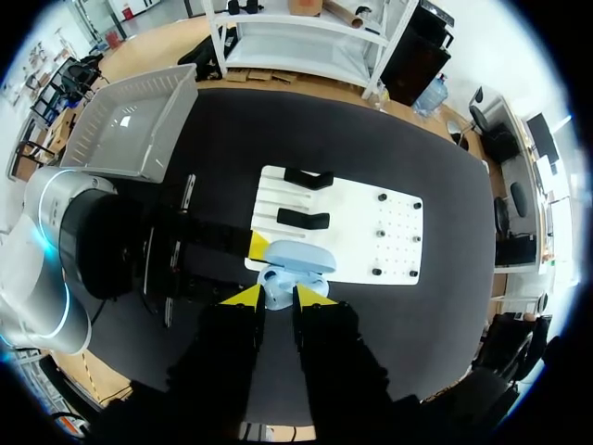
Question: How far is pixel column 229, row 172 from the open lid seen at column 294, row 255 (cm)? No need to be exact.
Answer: 22 centimetres

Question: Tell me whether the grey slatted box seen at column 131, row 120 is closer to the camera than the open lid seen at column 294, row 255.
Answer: No

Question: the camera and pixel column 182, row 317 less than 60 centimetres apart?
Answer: Yes

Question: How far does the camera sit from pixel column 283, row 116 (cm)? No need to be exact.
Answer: 32 centimetres

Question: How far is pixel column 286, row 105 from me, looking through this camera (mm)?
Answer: 331 millimetres

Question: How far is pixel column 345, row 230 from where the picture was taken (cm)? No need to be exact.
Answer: 29 centimetres

